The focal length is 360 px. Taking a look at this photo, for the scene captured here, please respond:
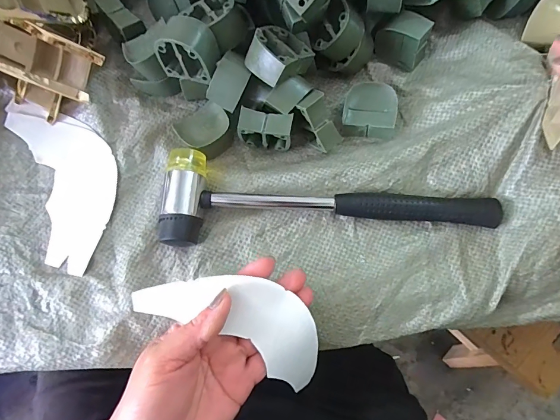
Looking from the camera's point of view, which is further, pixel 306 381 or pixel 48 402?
pixel 48 402

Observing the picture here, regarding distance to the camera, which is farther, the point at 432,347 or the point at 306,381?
the point at 432,347

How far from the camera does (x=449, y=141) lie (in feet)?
0.975

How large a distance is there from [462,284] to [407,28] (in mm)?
221

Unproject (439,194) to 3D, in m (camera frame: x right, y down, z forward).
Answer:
(0.136, -0.013, 0.304)

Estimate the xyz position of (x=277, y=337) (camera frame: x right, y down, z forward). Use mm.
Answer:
(-2, 93, 262)

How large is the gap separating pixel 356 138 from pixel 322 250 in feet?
0.350

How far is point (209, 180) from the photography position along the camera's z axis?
31.9 centimetres

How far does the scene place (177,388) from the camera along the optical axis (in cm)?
22.6

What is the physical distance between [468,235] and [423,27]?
0.595 feet

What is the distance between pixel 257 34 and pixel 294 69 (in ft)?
0.127

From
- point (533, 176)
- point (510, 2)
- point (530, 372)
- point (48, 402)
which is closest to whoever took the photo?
point (533, 176)

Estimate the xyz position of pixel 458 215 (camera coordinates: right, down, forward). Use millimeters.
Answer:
(145, 5, 292)

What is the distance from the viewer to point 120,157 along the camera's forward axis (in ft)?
1.054

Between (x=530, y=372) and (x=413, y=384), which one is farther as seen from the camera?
(x=413, y=384)

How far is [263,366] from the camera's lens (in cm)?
26.7

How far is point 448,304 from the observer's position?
11.37 inches

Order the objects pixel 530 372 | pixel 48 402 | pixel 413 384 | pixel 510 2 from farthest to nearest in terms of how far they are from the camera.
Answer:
1. pixel 413 384
2. pixel 530 372
3. pixel 48 402
4. pixel 510 2

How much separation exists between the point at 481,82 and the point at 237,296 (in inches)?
10.37

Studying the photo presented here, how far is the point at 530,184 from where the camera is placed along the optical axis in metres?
0.287

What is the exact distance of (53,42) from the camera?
0.311 m

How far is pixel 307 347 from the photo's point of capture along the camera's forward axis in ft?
0.894

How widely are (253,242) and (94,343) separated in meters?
0.145
